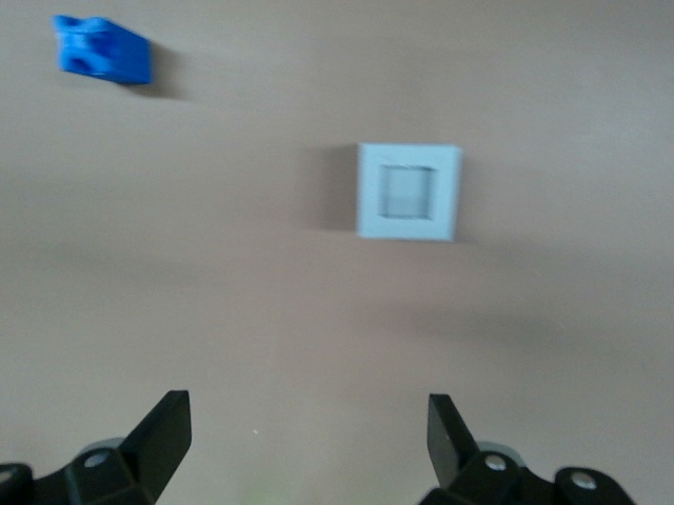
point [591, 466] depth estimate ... 56.2 cm
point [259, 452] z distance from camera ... 56.5 cm
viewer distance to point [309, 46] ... 42.5 cm
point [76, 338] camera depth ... 52.0 cm
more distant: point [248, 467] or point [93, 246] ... point [248, 467]
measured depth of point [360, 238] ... 48.0 cm
